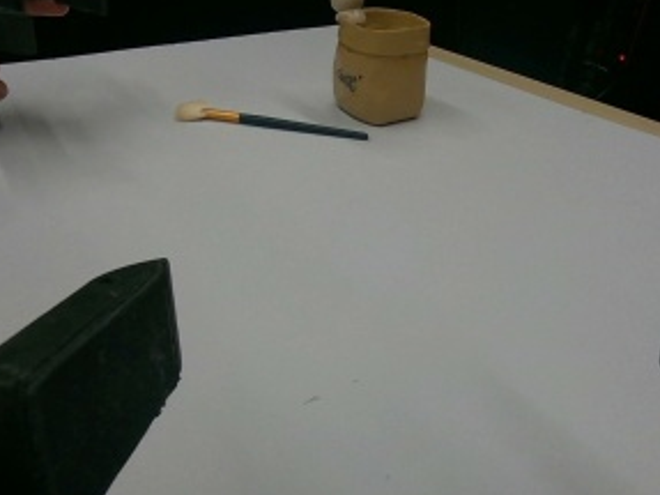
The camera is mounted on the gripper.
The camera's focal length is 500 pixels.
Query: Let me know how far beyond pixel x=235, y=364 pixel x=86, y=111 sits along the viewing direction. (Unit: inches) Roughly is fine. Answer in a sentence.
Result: Pixel x=86, y=111 sits 9 inches further back.
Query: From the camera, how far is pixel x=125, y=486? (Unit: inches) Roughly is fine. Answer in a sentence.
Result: I'd estimate 7 inches.
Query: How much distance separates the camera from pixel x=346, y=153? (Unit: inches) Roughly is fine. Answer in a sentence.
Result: It's roughly 15 inches from the lens.
